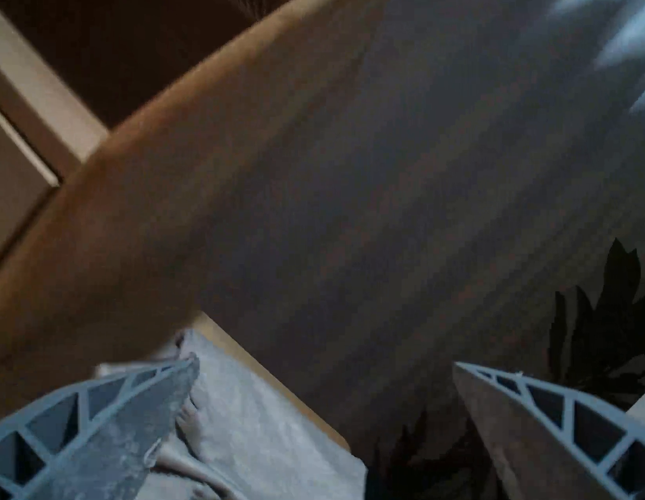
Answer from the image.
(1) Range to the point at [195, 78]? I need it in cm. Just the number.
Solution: 18.1
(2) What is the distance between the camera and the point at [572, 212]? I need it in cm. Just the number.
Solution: 112.5
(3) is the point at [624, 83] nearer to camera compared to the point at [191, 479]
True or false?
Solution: false
